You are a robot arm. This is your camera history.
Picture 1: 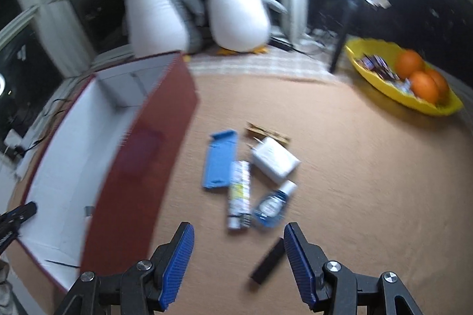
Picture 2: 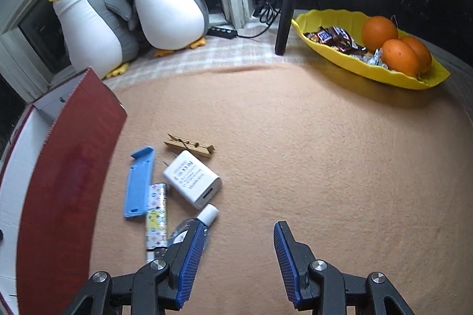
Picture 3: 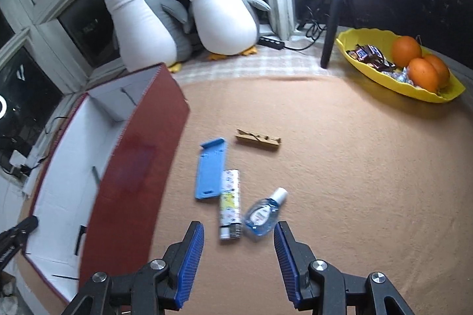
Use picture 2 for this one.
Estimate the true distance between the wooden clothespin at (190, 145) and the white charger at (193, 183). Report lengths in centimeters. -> About 5.2 centimeters.
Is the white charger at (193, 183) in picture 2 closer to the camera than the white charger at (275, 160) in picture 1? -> Yes.
